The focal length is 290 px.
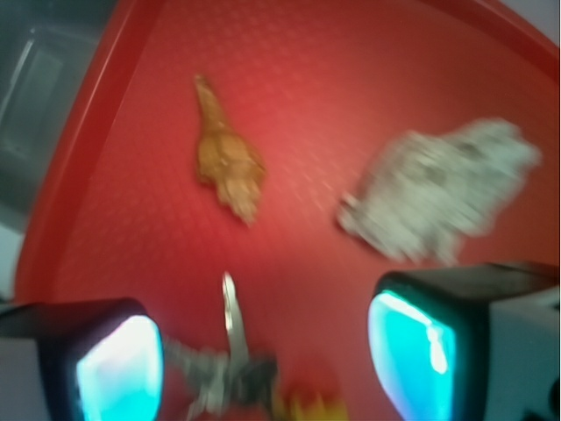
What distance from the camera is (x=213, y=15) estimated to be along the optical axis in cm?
16.6

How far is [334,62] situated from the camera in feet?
0.532

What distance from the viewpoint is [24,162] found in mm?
174

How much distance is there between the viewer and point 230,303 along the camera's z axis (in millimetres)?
157

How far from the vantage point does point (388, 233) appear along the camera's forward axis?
0.143 meters

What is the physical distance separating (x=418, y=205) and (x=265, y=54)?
0.387 feet

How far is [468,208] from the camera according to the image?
0.138 metres

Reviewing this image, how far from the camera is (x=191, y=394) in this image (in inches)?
5.98

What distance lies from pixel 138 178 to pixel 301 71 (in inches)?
4.37

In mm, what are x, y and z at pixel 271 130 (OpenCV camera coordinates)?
(3, -47, 162)

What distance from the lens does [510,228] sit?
0.502 feet

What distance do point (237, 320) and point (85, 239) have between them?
0.324 ft

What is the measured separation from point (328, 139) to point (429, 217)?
0.066 meters

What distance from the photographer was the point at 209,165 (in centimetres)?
15.2

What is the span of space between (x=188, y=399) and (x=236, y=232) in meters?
0.095

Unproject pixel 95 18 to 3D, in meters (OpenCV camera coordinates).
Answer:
(-0.111, -0.127, 0.174)

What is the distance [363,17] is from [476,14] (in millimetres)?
68

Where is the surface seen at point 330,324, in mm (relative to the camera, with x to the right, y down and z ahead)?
(34, 59, 154)
